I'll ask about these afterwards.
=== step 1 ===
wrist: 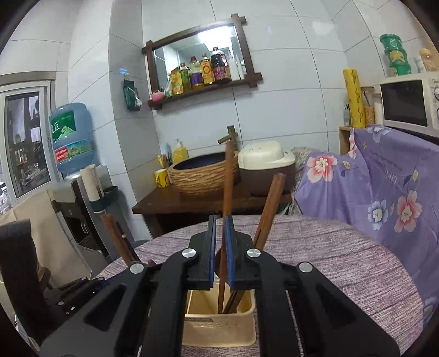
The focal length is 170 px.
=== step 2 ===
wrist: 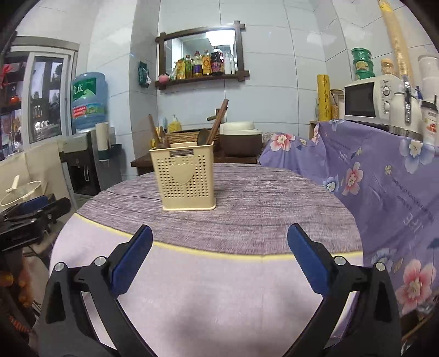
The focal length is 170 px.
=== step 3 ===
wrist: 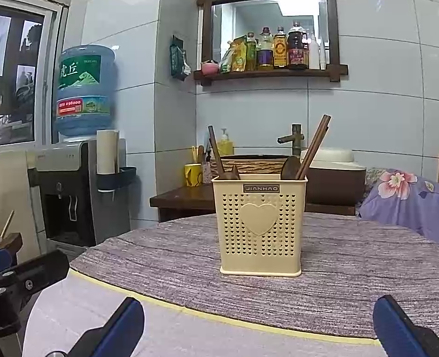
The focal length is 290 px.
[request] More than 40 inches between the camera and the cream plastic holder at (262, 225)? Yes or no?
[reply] No.
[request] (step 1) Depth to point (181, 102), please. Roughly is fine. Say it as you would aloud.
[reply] Forty-two inches.
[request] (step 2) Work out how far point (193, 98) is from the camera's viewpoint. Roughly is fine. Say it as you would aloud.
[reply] Fifty inches.
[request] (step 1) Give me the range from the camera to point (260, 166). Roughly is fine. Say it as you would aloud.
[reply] Twenty-four inches.
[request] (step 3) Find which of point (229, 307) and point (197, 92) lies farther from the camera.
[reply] Point (197, 92).
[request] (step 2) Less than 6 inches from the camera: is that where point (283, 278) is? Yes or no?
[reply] No.
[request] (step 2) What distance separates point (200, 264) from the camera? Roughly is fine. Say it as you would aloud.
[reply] Nine inches.
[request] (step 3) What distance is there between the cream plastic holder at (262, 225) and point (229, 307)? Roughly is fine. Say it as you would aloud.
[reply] Five inches.
